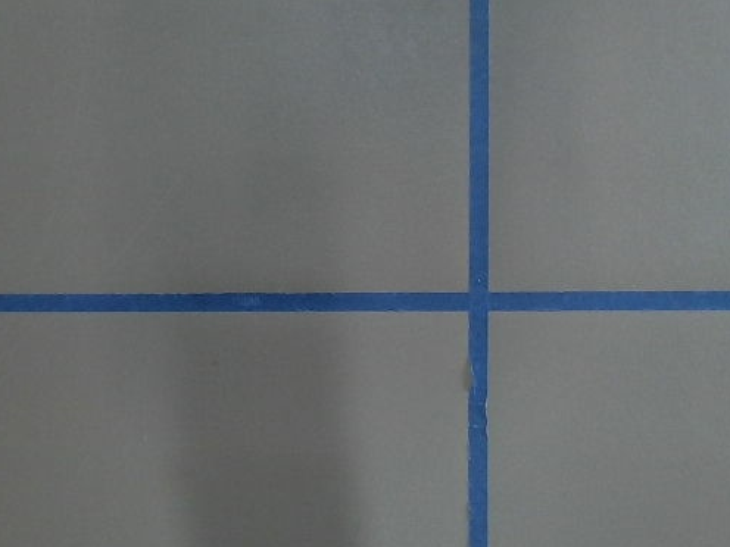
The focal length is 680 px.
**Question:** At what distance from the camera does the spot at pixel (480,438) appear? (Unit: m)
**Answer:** 0.356 meters

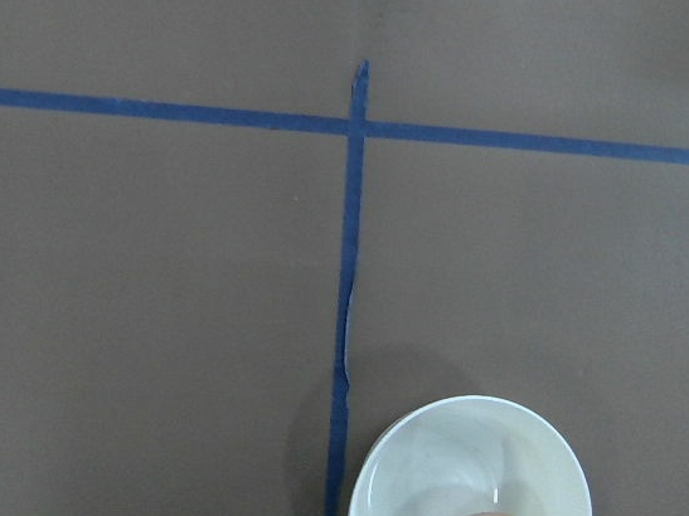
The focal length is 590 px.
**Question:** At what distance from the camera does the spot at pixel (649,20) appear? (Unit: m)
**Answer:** 0.371 meters

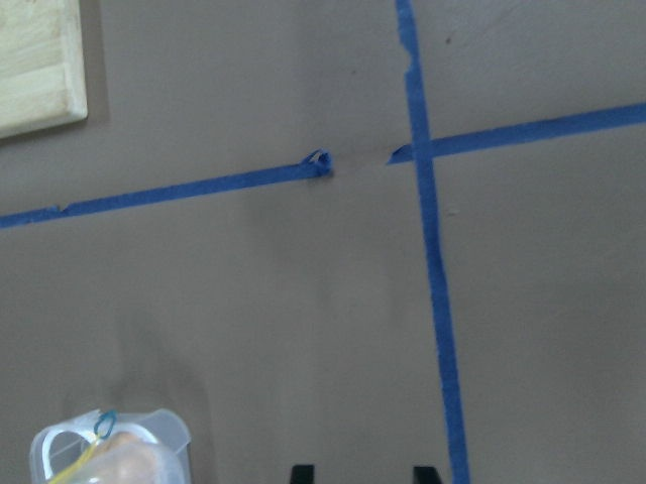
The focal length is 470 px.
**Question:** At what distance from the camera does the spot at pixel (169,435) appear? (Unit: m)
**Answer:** 0.301 meters

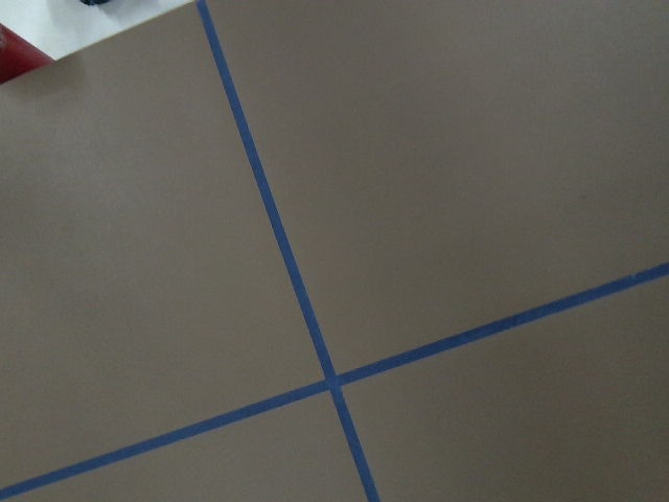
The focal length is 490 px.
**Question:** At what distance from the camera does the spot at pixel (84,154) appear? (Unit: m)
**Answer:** 0.475 meters

